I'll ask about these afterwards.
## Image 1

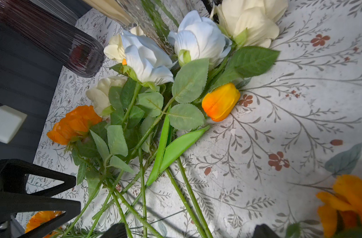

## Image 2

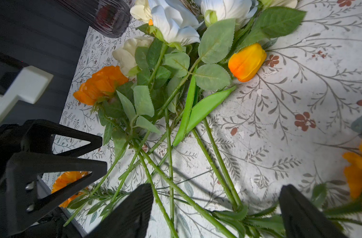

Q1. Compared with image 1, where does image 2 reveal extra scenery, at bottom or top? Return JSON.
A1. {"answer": "bottom"}

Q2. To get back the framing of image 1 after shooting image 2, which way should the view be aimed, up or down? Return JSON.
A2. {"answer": "up"}

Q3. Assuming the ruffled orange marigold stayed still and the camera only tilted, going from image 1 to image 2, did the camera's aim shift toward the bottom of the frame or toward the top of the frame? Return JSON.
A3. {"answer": "toward the bottom of the frame"}

